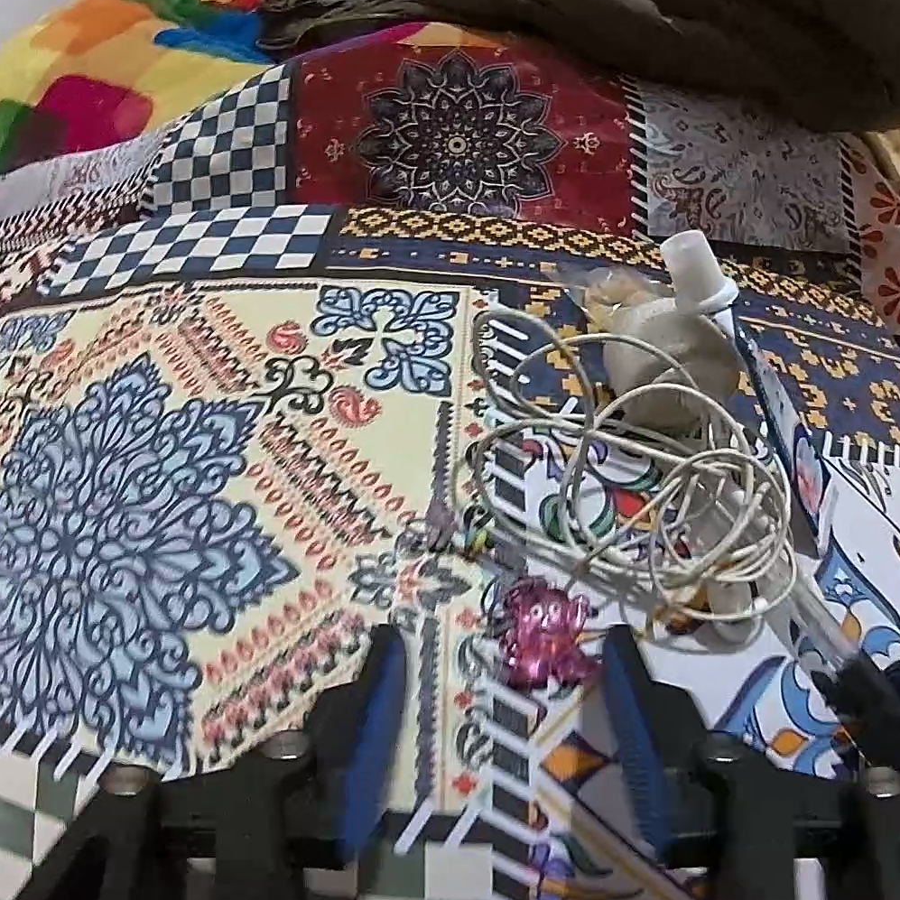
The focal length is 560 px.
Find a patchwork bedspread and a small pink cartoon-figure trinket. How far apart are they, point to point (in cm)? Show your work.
Patchwork bedspread: at (115, 471), depth ≈ 13.8 cm
Small pink cartoon-figure trinket: at (547, 618), depth ≈ 13.4 cm
Gap across the image ≈ 13.4 cm
Depth gap = 13.8 - 13.4 = 0.4 cm
Straight-line distance = √(gap across the image² + depth gap²) = √(13.4² + 0.4²) = 13.4 cm
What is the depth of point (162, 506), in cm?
13.6
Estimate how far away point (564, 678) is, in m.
0.127
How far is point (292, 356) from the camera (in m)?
0.168
